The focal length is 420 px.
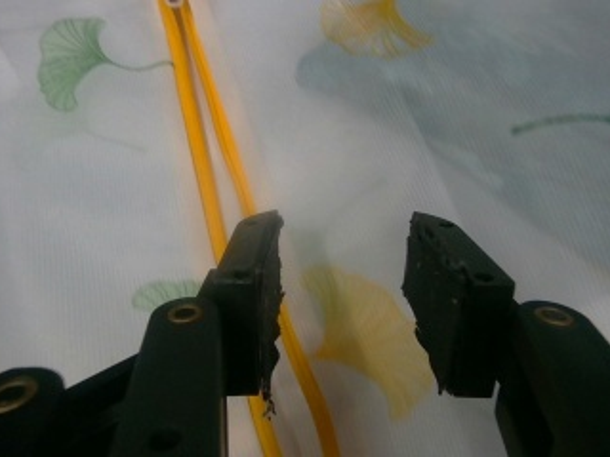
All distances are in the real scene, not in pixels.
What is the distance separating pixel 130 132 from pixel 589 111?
19.3cm

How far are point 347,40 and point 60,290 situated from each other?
15.6 centimetres

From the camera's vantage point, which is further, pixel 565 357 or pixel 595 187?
pixel 595 187

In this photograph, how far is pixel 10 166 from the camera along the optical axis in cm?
16.4

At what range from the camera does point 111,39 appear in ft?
0.610

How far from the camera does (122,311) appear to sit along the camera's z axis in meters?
0.144

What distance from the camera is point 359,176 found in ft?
0.535

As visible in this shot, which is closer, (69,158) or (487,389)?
(487,389)

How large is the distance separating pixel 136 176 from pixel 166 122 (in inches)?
1.04

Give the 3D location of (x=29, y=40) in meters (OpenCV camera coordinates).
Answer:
(-0.126, -0.086, 0.188)

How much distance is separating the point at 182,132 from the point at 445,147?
0.108 metres

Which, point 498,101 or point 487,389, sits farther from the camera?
point 498,101

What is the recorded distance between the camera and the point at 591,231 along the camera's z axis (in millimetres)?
156

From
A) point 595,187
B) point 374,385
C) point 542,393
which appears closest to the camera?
point 542,393

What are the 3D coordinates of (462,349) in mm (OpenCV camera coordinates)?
(28, 22, 74)

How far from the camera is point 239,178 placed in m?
0.162

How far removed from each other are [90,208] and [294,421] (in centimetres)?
10.8

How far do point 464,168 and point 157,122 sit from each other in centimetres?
12.6

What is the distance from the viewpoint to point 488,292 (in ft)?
0.234

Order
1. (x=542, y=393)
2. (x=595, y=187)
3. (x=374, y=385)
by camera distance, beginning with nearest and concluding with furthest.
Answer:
(x=542, y=393)
(x=374, y=385)
(x=595, y=187)

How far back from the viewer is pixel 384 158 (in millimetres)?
166

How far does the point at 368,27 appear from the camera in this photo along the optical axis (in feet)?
0.622

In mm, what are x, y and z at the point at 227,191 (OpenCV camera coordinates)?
(-30, -14, 160)
